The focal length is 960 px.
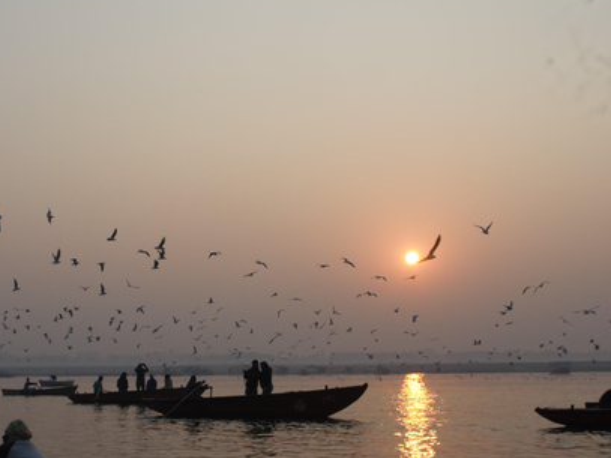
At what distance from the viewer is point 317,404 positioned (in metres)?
40.3

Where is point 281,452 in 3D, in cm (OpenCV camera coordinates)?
(-70, 650, 2769)

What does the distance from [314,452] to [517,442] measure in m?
7.75

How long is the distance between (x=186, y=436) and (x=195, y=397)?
776cm

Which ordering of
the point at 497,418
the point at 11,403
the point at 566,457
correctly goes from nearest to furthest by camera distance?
the point at 566,457 < the point at 497,418 < the point at 11,403

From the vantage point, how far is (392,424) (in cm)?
4159

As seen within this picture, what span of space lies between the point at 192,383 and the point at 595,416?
18.2 metres

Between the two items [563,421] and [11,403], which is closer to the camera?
[563,421]

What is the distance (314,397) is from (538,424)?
368 inches

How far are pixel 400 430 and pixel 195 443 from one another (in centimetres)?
1013

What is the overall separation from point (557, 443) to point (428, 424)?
37.7 ft

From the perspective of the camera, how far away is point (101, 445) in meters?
30.9

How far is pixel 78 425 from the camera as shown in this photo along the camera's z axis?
41.2 meters

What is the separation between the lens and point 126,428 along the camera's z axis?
38526mm

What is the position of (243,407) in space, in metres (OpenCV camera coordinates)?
(-2.56, 7.45, 39.66)

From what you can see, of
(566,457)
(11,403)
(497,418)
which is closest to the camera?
(566,457)

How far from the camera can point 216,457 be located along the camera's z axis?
26.6 m

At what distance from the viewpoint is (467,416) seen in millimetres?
48001

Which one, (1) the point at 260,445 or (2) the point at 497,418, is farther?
(2) the point at 497,418

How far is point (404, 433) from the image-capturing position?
1431 inches

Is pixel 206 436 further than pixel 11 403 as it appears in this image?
No

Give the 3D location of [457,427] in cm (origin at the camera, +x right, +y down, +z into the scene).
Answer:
(632, 830, 4012)

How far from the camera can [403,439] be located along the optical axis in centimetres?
3348
